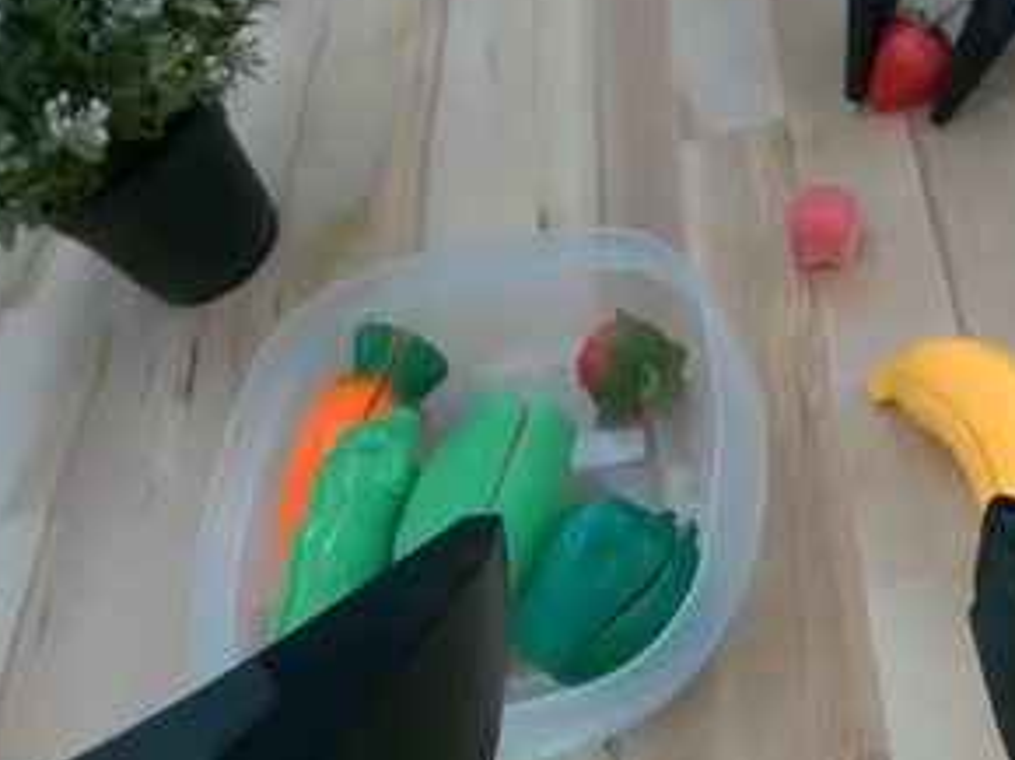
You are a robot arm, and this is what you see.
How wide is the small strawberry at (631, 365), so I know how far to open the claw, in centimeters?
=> Roughly 3.1 cm
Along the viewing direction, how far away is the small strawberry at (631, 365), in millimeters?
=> Roughly 359 mm
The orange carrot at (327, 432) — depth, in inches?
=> Roughly 14.3 in
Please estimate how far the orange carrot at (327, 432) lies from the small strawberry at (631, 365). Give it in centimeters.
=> Roughly 10.0 cm
